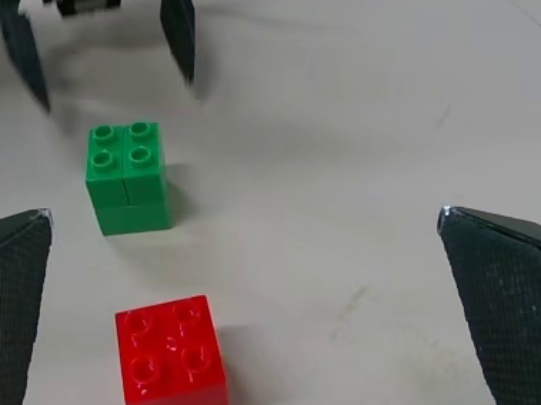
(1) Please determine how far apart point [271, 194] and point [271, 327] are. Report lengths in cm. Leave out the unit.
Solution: 6.4
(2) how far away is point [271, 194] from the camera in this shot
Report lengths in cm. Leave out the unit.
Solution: 25.3
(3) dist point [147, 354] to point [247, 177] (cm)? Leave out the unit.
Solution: 11.4
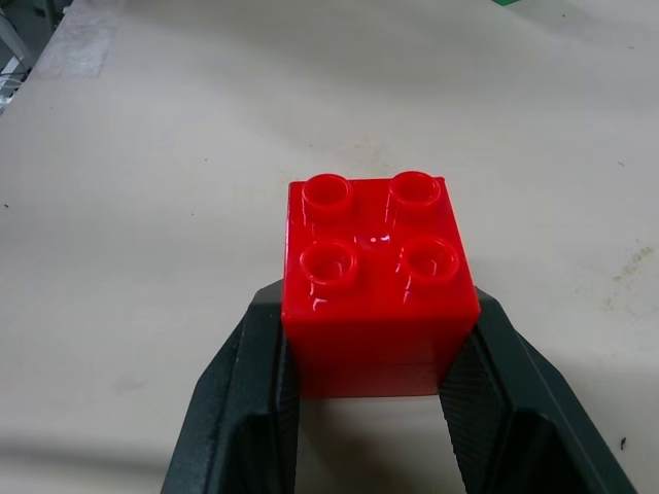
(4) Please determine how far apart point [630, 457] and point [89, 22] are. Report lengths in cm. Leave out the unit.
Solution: 24.5
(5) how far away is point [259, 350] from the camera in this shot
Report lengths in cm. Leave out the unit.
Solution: 6.6
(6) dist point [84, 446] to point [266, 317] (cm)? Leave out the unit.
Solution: 4.8
